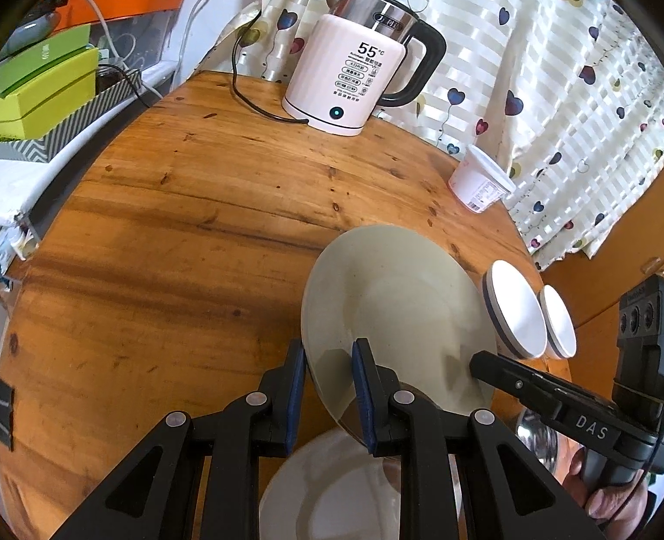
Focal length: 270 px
Input: The spot at pixel <146, 217> and the spot at pixel <166, 395>: which of them is farther from the lens?
Output: spot at pixel <146, 217>
Input: what's the real distance the grey-green plate at <398, 309> to the spot at pixel <277, 224>
In cm, please. Just the number.
Output: 13.1
Input: Between the spot at pixel <139, 393> and the spot at pixel <277, 224>, what's closest to the camera?
Output: spot at pixel <139, 393>
Input: Where along the depth axis is the grey-green plate at <398, 309>, counting from the camera (cm)? Just the number.
Output: 15.8
Input: In three-dimensional space, how far apart are the spot at pixel <265, 369> and the spot at pixel <146, 217> (cm)? Just the number.
Output: 15.7
Input: depth from camera for the spot at pixel <486, 103>
In cm, please. Just the number.
Output: 49.1
Input: How far does the camera sit from the spot at pixel <265, 369> (cm)? Just the number.
Output: 16.1
Input: Report the depth value at the spot at pixel <106, 299>. In cm, please. Just the number.
Output: 13.5
